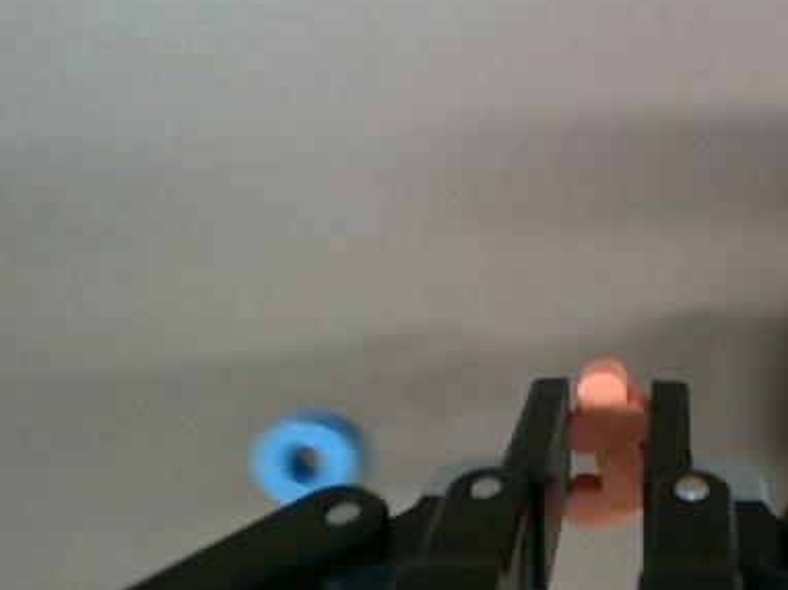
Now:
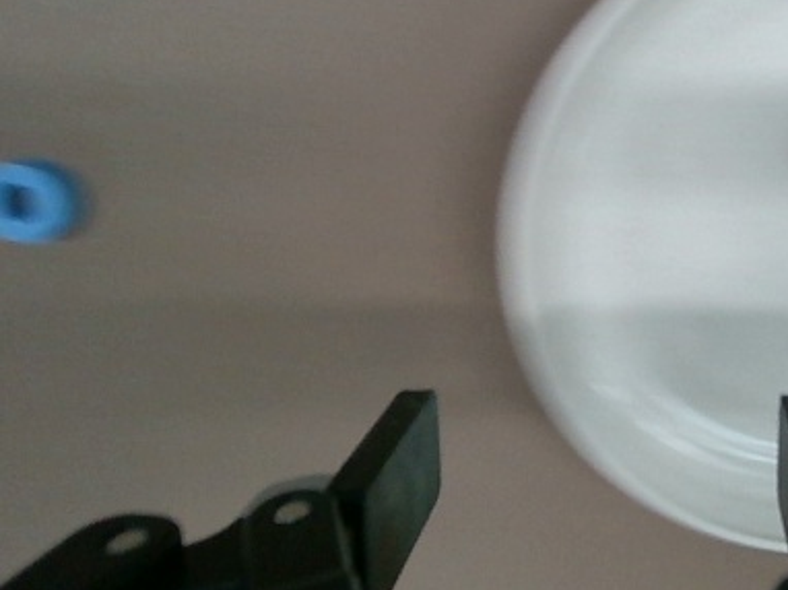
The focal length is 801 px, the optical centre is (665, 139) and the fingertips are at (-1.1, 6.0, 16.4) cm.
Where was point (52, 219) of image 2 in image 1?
[336, 479]
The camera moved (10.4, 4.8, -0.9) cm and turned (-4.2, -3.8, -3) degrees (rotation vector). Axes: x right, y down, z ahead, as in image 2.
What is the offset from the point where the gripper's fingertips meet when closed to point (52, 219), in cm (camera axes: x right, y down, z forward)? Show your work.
Same point in image 1: (336, 479)
Lens distortion: small
Corrected for the turn = (336, 479) rotated by (4.2, 3.8, 3) degrees = (389, 389)
Disparity in x = 389 − 52 = 337 px
Pixels from centre = 389 − 665 = -276 px
Depth = (focal length × move right − pixels from centre × move ahead) ÷ disparity = (801 × 10.4 − (-276) × (-0.9)) ÷ 337 = (8330.4 − 248.4) ÷ 337 = 8082 ÷ 337 = 24.0 cm
Right of the camera ≈ -18.6 cm
Down from the camera ≈ 2.4 cm
Offset = (right, down, depth) − fingertips = (-18.6, 2.4, 24.0) − (-1.1, 6.0, 16.4) = (-17.5, -3.6, 7.6) cm
Between the fingers? no
